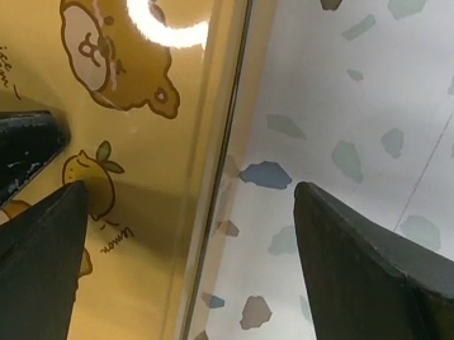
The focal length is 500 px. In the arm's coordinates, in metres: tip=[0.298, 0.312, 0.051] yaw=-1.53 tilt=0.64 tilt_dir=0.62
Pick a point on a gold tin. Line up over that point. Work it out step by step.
Gold tin: at (107, 6)
Where the gripper would land: (190, 194)
Error right in the image ≈ -0.017 m
Error up in the image ≈ 0.056 m
Image right, in the arm's axes = (cos(yaw), sin(yaw)) = (cos(-1.53), sin(-1.53)) = (0.041, -0.999)
Image up, in the arm's axes = (-sin(yaw), cos(yaw)) = (0.999, 0.041)
Move = error right × image right + error up × image up = -0.017 × (0.041, -0.999) + 0.056 × (0.999, 0.041) = (0.055, 0.019) m
Goal = tip + move = (0.298, 0.312) + (0.055, 0.019) = (0.353, 0.331) m
Length of the move = √(0.055² + 0.019²) = 0.058 m
Lined up before moving (within 0.02 m)? 0.058 ≥ 0.02, so no
